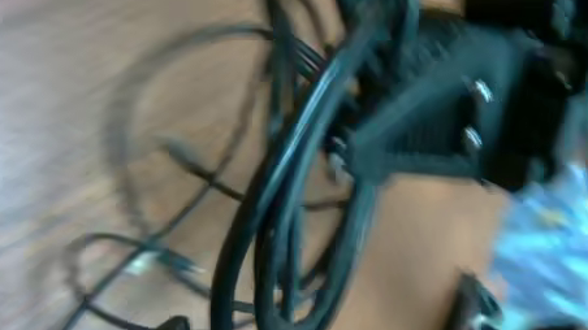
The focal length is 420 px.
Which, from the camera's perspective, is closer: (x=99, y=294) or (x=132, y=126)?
(x=99, y=294)

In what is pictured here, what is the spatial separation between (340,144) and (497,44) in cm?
7.3

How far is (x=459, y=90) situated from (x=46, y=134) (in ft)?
0.741

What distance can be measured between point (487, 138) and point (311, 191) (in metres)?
0.235

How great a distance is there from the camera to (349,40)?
0.129 meters

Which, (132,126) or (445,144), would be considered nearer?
(445,144)

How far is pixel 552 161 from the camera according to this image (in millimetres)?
170

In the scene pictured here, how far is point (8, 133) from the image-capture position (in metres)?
0.244

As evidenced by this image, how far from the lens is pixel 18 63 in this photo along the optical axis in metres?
0.256

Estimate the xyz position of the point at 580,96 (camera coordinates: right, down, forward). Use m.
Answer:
(0.114, -0.027, 0.158)

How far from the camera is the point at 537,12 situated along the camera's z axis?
0.537 ft

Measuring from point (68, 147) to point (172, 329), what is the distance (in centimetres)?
21.1

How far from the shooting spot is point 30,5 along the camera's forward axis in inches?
10.58

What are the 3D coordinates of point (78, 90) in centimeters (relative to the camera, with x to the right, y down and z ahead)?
(-13.0, -4.5, 27.5)

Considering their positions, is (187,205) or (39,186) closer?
(39,186)

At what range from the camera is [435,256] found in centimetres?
53.4

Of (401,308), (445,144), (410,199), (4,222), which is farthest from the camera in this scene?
(410,199)

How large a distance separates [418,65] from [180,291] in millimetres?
215

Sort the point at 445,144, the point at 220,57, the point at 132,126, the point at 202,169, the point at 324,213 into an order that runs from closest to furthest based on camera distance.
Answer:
the point at 445,144
the point at 132,126
the point at 202,169
the point at 220,57
the point at 324,213

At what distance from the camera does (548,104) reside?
0.166 m

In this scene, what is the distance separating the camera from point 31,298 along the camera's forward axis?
230 millimetres

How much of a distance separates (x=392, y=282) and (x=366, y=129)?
1.130ft

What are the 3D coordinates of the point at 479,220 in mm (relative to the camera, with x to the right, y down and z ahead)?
(303, 90, 660)
